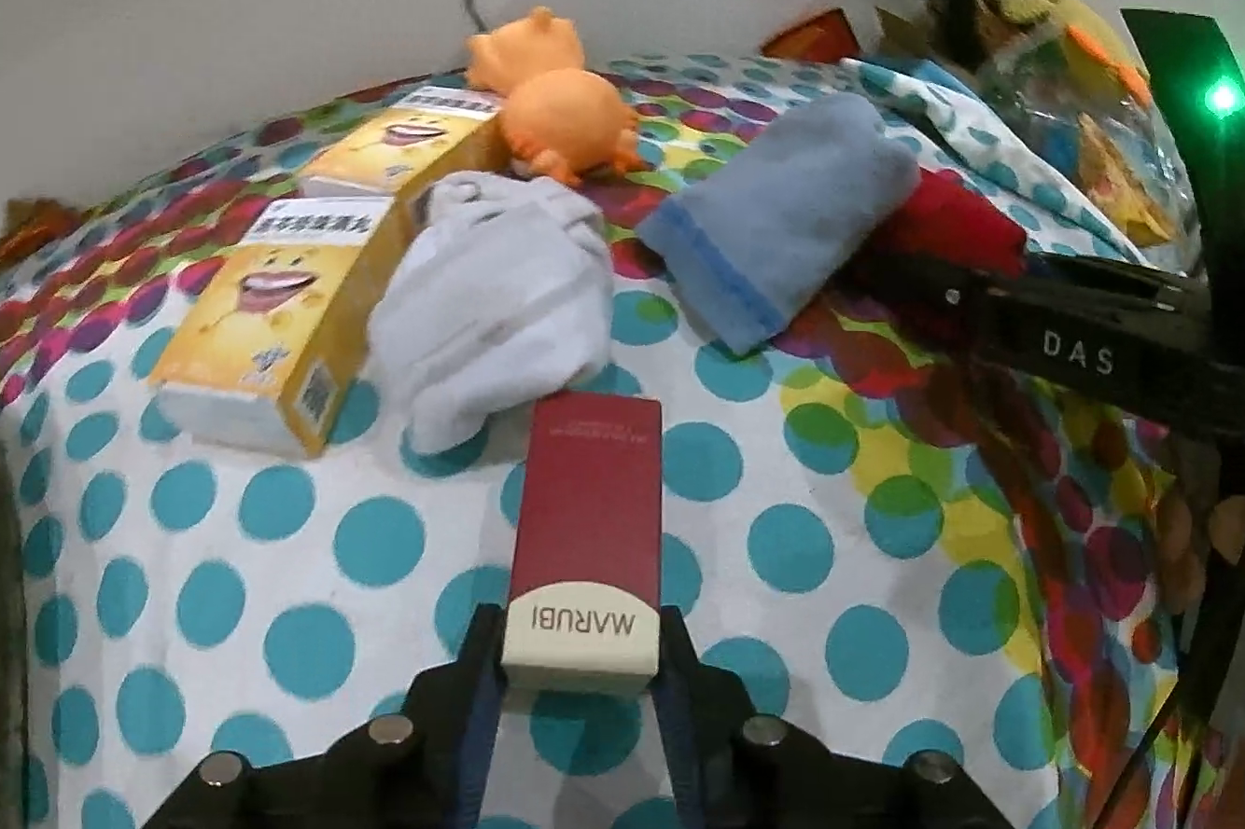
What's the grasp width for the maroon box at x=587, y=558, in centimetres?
2.8
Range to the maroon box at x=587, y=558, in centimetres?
10.8
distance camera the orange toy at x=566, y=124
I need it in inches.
7.5
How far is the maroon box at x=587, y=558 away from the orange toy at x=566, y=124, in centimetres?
17.0
